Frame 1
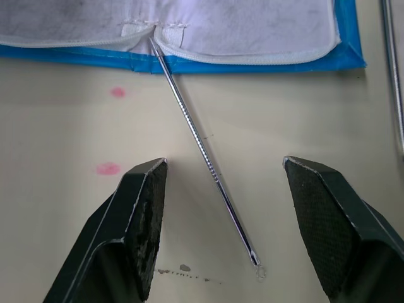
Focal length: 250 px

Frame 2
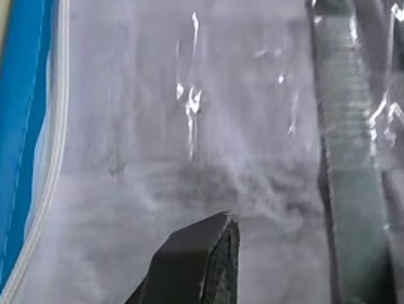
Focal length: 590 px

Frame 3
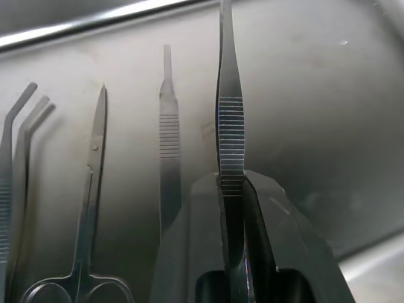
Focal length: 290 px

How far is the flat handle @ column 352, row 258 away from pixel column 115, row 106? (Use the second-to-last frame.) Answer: 58 mm
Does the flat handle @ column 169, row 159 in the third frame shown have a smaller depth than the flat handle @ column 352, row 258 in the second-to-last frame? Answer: no
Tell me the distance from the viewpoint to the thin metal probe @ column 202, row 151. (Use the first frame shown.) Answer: 108 mm
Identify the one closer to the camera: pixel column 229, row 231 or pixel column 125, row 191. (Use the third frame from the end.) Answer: pixel column 125, row 191
